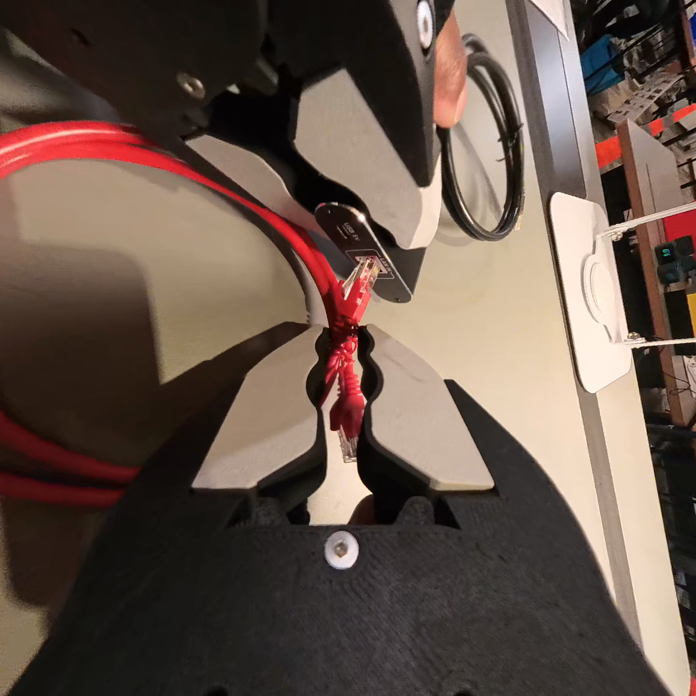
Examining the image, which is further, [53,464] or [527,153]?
[527,153]

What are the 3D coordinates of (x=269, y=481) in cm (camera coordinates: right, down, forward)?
(-1.7, 3.0, 6.5)

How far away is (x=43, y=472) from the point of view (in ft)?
0.323

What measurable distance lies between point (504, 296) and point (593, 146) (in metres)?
0.349

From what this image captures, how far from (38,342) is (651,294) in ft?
5.459

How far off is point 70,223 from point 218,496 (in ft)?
0.387

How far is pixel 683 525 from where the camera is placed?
1255 mm

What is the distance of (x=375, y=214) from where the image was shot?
0.106 m

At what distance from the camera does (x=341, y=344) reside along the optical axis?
137 mm

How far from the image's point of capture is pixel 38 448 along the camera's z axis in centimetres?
9.5

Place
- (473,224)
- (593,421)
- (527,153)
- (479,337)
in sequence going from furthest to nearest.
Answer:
1. (593,421)
2. (527,153)
3. (479,337)
4. (473,224)

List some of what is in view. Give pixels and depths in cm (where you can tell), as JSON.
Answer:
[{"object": "pale counter", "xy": [471, 377], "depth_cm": 22.3}, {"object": "black switch", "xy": [371, 256], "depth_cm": 13.2}, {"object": "coiled black cable", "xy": [489, 150]}, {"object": "bundled red ethernet cord", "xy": [340, 361]}]

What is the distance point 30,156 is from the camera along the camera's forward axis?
0.100 m

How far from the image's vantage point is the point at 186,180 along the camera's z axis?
0.131m

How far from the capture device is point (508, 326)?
25.6 cm

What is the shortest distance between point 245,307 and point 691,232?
1.817 metres

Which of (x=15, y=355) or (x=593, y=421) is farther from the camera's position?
(x=593, y=421)

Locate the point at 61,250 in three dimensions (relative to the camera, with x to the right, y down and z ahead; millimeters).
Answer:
(-105, -35, 106)
